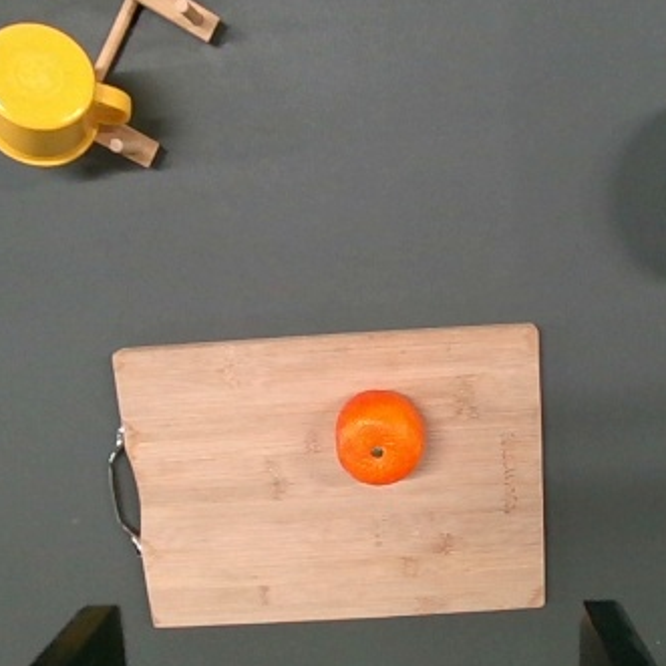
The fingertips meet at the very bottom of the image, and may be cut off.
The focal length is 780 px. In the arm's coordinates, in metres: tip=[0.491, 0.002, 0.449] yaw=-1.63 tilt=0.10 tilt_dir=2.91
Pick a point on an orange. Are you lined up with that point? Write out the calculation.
Orange: pixel (379, 425)
Going straight down, the gripper lands at: (401, 332)
Error right in the picture: about -0.016 m
Error up in the picture: about -0.059 m
Picture right, in the arm's axes = (cos(yaw), sin(yaw)) = (cos(-1.63), sin(-1.63)) = (-0.059, -0.998)
Picture up, in the arm's axes = (-sin(yaw), cos(yaw)) = (0.998, -0.059)
Move = error right * picture right + error up * picture up = -0.016 * (-0.059, -0.998) + (-0.059) * (0.998, -0.059) = (-0.058, 0.019) m
Target = tip + move = (0.491, 0.002) + (-0.058, 0.019) = (0.433, 0.021) m
Distance to move = sqrt((-0.058)^2 + 0.019^2) = 0.061 m
Lined up (within 0.02 m)? 0.061 >= 0.02, so no
